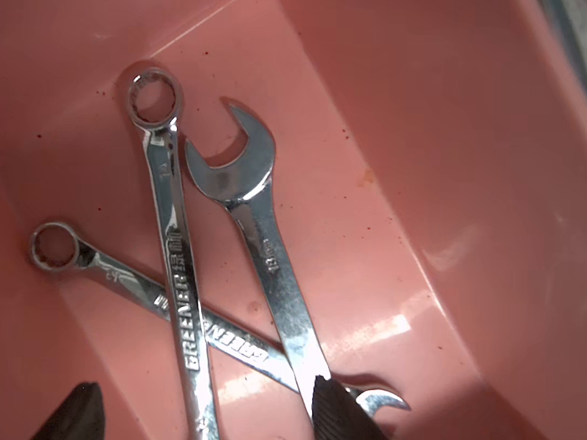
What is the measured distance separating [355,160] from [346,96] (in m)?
0.025

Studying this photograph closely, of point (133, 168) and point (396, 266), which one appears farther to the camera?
point (396, 266)

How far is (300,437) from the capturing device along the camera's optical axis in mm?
163

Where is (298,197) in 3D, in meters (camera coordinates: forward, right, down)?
(0.149, 0.000, -0.009)

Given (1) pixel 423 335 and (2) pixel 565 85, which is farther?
(1) pixel 423 335

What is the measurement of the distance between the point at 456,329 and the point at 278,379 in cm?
7.3

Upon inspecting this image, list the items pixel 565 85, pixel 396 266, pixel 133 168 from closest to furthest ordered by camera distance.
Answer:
pixel 565 85 → pixel 133 168 → pixel 396 266

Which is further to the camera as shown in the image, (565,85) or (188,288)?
(188,288)

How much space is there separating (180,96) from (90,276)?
7.6cm

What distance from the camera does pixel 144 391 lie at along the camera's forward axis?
148 millimetres

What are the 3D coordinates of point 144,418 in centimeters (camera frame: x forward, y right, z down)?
(14.9, -6.3, 7.8)

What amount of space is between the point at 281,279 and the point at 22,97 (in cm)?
11.3

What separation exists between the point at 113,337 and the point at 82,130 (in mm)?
80

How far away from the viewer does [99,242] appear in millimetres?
134

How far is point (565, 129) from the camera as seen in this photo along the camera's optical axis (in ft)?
0.269

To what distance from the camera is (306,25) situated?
13.1 centimetres

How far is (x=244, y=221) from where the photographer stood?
0.143 metres

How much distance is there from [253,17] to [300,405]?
14.7 centimetres

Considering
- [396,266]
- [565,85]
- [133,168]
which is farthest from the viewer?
[396,266]

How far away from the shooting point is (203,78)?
135mm

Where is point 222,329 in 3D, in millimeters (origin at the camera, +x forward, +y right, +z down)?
(148, -29, 41)

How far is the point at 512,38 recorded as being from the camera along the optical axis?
0.080 metres

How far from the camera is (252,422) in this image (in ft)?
0.517
